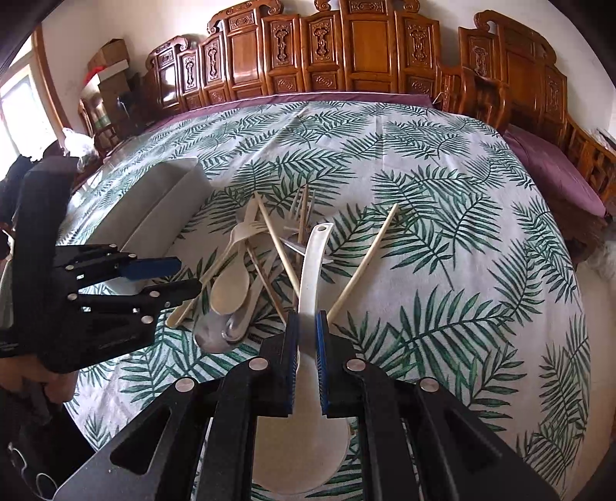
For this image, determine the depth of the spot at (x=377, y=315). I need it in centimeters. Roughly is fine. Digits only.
18
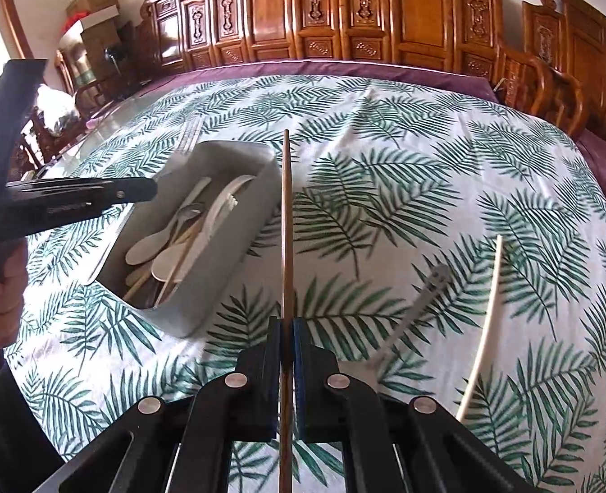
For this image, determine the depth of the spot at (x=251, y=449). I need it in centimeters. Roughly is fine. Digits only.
15
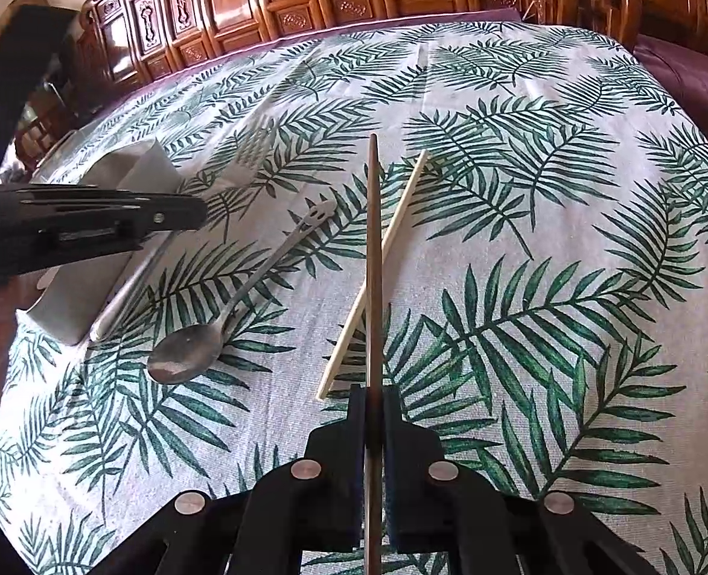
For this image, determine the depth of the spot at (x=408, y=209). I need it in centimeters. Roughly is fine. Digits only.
23
